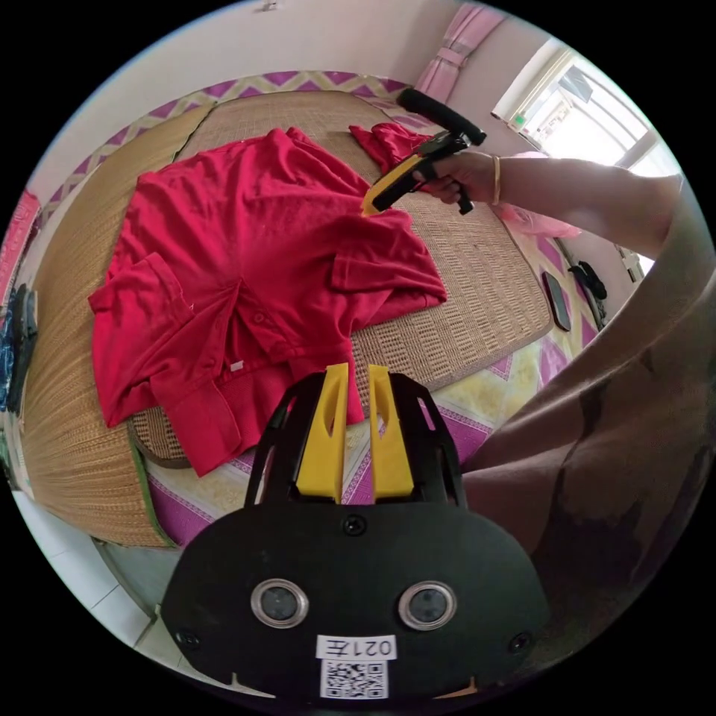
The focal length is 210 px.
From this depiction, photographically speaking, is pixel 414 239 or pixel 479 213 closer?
pixel 414 239

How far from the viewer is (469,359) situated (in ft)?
0.99

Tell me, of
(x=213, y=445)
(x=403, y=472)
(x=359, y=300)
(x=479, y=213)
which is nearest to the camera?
(x=403, y=472)

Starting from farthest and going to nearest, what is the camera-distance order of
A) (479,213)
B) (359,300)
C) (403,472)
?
(479,213), (359,300), (403,472)

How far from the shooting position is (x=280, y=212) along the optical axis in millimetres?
258

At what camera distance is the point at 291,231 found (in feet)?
0.84

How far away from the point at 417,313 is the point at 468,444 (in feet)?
0.68

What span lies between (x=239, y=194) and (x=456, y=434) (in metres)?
0.52

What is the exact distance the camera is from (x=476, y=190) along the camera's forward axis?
209mm

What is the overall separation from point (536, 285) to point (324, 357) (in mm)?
549

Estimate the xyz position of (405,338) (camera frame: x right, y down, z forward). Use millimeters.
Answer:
(57, -34, 279)

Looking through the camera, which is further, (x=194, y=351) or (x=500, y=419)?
(x=500, y=419)

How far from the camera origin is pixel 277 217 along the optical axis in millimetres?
256

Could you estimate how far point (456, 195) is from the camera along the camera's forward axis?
21.8 cm

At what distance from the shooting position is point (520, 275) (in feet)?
1.27

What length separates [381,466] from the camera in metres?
0.07

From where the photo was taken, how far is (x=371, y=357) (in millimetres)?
262

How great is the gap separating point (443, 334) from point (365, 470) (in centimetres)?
21.7

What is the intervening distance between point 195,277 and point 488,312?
0.47 m

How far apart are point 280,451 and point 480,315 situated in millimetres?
364

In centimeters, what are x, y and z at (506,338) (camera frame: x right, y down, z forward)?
(26.4, -4.8, 33.2)

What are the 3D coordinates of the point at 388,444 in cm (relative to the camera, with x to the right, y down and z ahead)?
(1.0, 3.0, 7.6)

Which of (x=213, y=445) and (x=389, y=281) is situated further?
(x=389, y=281)
